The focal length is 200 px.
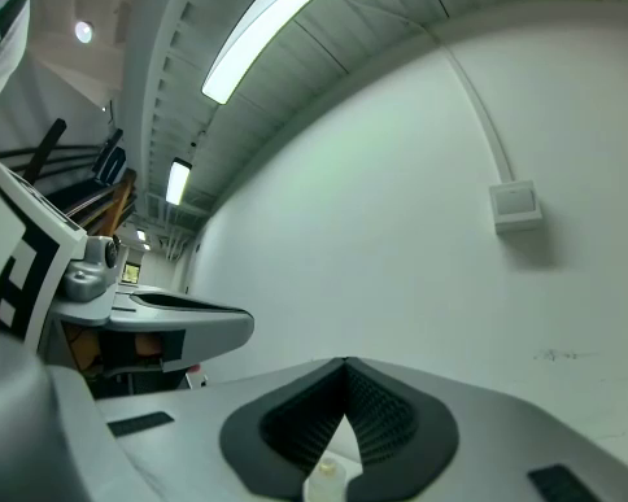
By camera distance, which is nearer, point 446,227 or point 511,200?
point 511,200

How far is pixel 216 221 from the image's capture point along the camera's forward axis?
227.1cm

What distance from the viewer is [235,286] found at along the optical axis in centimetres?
114.9

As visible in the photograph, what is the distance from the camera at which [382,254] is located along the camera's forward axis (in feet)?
1.504

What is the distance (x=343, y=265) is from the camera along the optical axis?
1.793 feet

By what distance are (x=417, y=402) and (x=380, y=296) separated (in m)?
0.394

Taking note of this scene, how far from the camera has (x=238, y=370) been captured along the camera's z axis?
0.862 meters

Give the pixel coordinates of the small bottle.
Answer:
[327, 476]

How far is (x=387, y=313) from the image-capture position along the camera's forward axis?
400mm

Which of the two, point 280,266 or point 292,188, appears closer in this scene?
point 280,266

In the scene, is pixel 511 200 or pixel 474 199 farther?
pixel 474 199

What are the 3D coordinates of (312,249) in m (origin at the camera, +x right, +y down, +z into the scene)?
(-0.007, -0.004, 0.680)

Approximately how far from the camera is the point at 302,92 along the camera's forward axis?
120.1cm

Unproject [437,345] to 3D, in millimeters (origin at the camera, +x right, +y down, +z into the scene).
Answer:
(227, 179, 297)

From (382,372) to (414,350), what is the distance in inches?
12.93

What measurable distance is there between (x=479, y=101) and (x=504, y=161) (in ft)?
0.759

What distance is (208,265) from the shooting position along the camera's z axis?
1914 mm

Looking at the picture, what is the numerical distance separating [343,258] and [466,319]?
0.352 m
